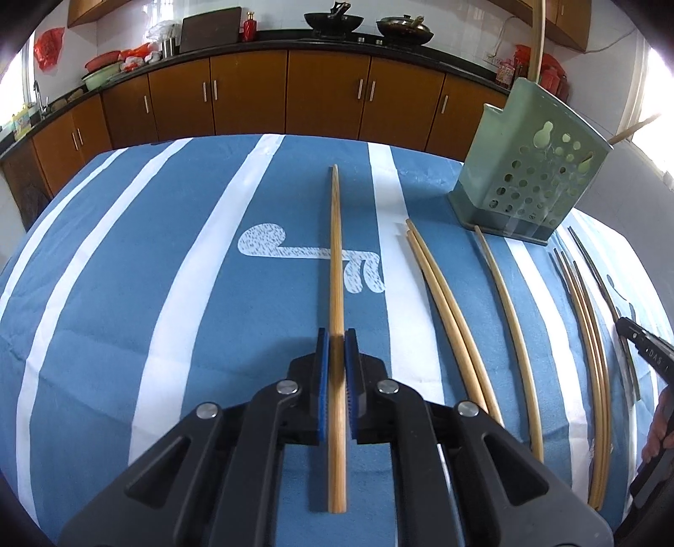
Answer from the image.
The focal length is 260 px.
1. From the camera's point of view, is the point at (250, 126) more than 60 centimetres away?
yes
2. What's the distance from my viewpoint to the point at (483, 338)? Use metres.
The camera is 0.138 metres from the point at (483, 338).
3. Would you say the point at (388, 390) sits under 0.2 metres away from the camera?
yes
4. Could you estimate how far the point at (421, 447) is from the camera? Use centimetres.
Depth: 5.2 centimetres.
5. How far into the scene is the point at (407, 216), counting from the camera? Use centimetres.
Somewhere near 20.4 centimetres.
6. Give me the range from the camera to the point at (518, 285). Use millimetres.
Estimated at 170 millimetres.
